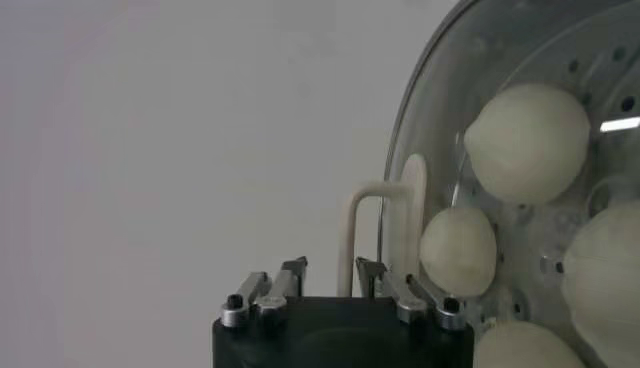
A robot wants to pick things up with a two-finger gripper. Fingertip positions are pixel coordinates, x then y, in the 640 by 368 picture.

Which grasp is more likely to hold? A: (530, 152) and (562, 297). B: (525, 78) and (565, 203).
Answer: B

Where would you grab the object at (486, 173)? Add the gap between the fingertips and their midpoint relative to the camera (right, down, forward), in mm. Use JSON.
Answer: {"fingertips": [[513, 85], [552, 213]], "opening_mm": 88, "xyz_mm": [131, -25, 202]}

